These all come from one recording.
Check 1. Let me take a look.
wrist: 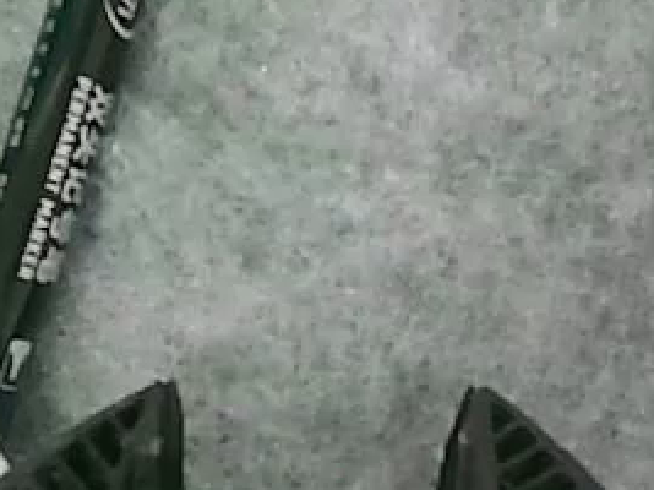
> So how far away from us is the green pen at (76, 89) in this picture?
About 5.0 inches.
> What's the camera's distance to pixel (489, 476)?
Maybe 4.3 inches.
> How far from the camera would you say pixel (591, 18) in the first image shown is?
That's 5.6 inches.
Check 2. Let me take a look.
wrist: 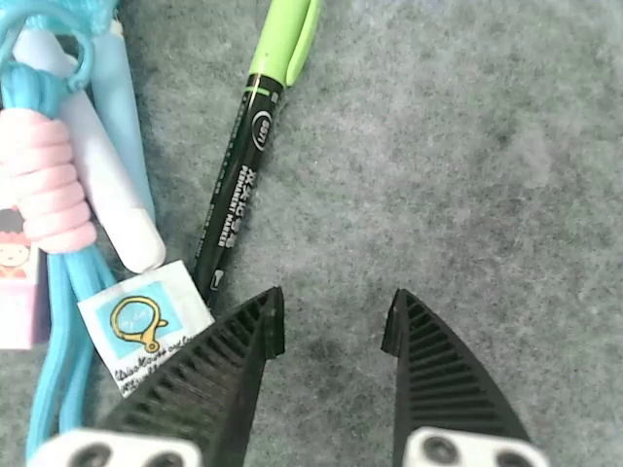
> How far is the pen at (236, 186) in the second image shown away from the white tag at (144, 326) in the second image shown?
Best guess: 1.8 inches.
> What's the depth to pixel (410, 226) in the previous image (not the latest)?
Looks like 5.4 inches.
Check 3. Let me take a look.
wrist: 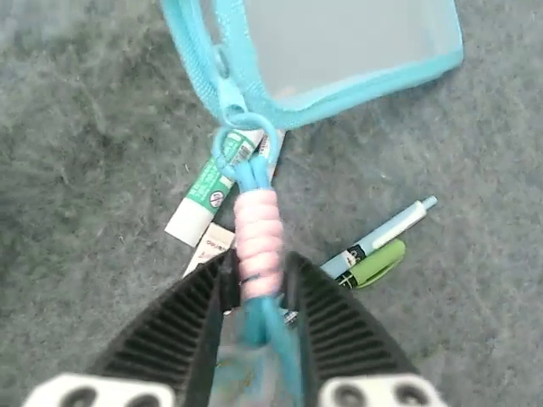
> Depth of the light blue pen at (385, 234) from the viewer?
I'd say 9.6 inches.
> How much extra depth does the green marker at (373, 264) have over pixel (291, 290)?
4.6 inches.
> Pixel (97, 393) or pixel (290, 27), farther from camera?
That would be pixel (290, 27).
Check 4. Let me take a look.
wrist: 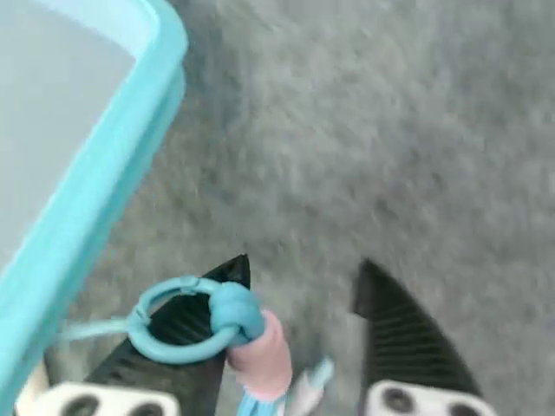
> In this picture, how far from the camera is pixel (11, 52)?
Its depth is about 5.4 inches.
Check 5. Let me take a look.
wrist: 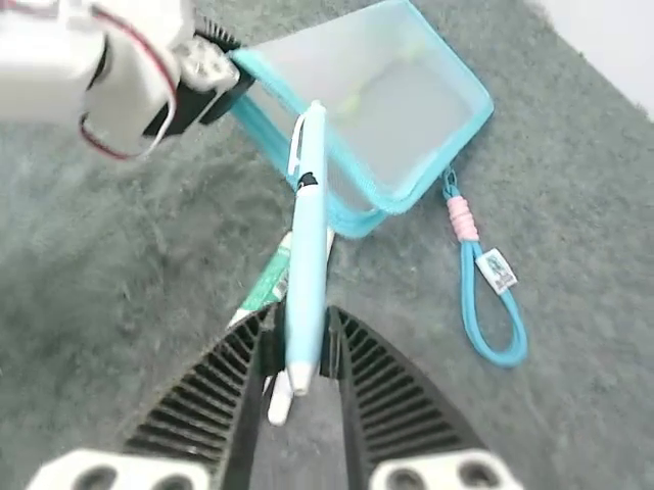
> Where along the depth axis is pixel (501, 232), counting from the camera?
Close to 13.7 inches.
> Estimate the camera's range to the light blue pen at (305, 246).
About 5.8 inches.
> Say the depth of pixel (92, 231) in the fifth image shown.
About 11.1 inches from the camera.
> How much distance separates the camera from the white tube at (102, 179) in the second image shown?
4.4 inches from the camera.
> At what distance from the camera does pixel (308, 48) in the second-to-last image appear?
Looks like 5.6 inches.
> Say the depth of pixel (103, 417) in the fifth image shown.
I'd estimate 9.9 inches.
